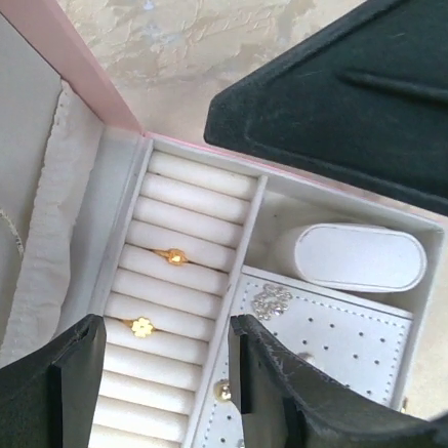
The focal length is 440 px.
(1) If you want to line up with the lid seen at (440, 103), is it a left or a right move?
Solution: right
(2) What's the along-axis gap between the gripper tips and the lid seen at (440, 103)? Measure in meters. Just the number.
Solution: 0.009
